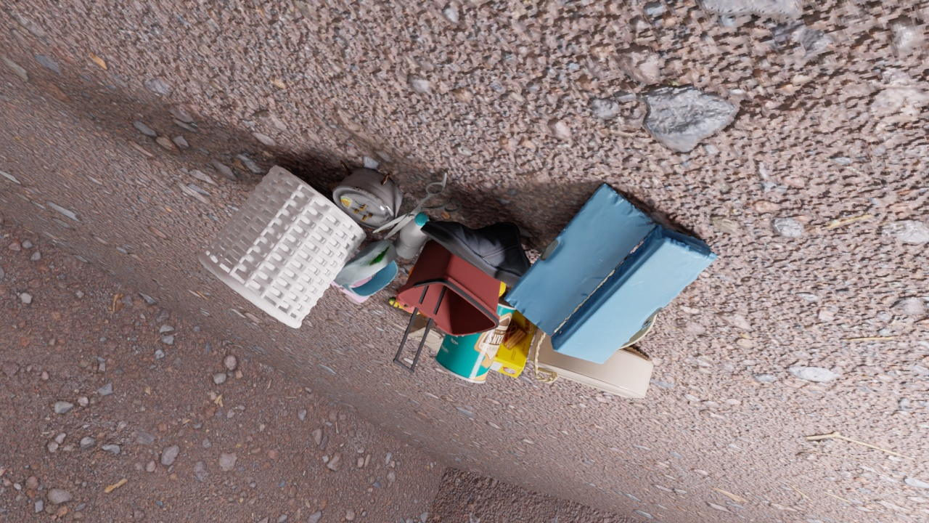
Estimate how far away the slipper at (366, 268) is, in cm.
114.6
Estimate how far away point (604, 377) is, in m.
1.130
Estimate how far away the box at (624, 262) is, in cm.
84.8
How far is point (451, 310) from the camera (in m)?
0.981
